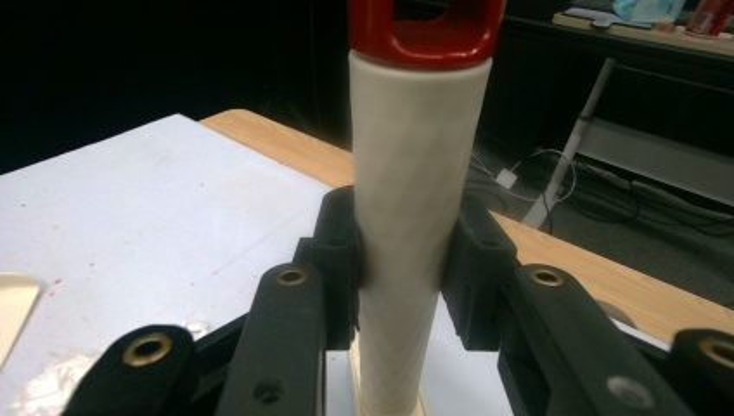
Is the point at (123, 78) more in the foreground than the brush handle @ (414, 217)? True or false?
False
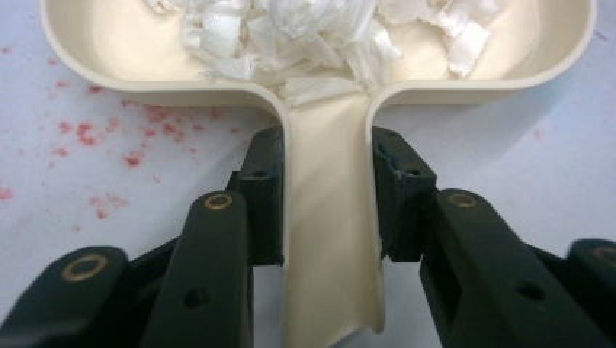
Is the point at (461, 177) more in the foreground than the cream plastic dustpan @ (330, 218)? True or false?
False
